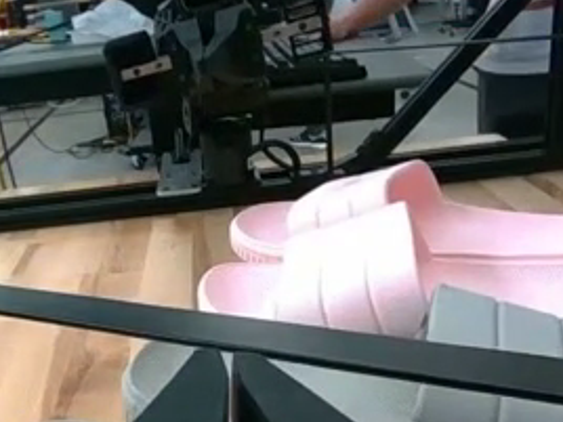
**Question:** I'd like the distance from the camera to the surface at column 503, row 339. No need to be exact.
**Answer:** 28 cm

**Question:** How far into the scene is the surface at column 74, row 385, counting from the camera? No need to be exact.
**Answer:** 45 cm

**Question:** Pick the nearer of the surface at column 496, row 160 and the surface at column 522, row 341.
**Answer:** The surface at column 522, row 341

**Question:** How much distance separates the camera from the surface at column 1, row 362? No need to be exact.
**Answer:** 47 cm

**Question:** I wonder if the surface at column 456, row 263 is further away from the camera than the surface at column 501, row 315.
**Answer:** Yes

